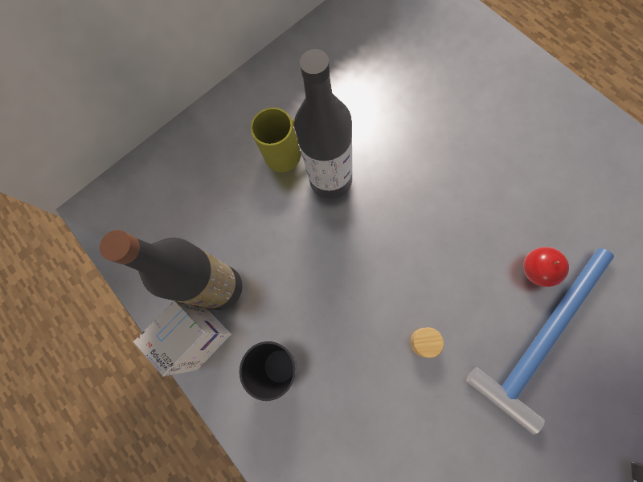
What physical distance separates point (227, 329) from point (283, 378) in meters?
0.121

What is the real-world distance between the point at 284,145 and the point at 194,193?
0.661 ft

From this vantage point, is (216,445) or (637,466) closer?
(637,466)

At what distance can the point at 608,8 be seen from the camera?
5.822 ft

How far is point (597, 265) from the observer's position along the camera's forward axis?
59.4 centimetres

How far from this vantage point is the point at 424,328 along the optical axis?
22.91 inches

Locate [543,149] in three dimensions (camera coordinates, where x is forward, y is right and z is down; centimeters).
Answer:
(67.3, 38.3, -15.9)

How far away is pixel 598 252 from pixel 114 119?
0.811 m

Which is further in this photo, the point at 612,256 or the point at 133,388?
the point at 133,388

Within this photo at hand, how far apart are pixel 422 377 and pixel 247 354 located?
0.268 m

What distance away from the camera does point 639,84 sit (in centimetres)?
167.1

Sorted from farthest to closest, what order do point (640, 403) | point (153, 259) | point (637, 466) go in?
1. point (640, 403)
2. point (637, 466)
3. point (153, 259)

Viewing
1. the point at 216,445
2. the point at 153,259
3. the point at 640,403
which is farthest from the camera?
the point at 216,445

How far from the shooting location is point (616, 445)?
21.88 inches

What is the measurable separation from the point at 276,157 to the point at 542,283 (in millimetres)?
456

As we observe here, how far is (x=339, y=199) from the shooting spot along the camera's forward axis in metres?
0.681

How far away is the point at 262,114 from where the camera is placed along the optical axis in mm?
627

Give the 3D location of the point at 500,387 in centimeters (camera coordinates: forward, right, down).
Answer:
(56.6, 25.9, 21.2)

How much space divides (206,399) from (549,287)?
0.569 metres

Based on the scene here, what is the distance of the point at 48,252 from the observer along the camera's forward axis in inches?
66.88

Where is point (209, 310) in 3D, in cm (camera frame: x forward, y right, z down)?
(65.1, -18.7, 11.6)

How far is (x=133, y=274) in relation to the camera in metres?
0.677
